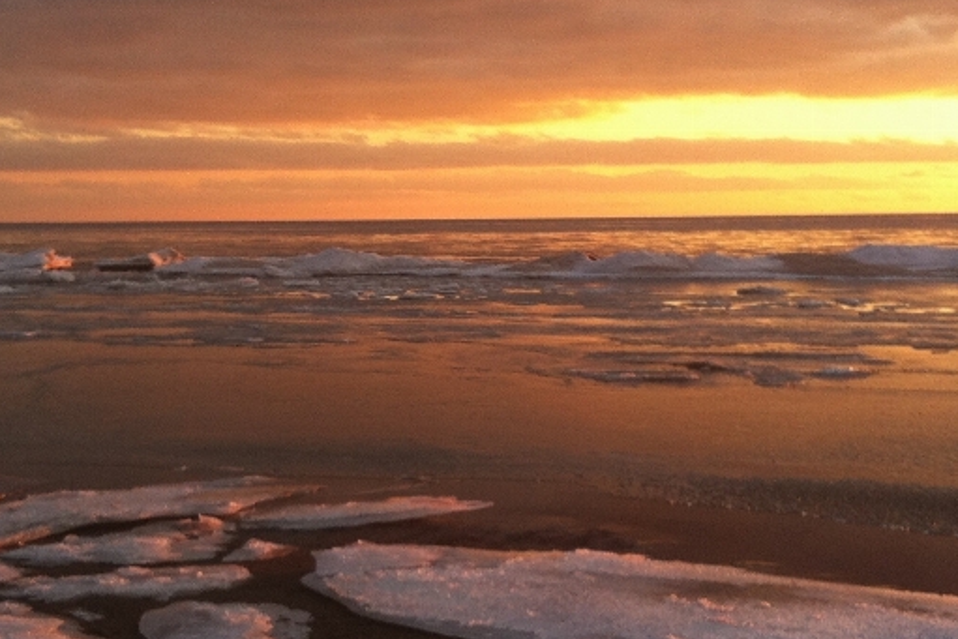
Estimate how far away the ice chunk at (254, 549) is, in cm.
653.1
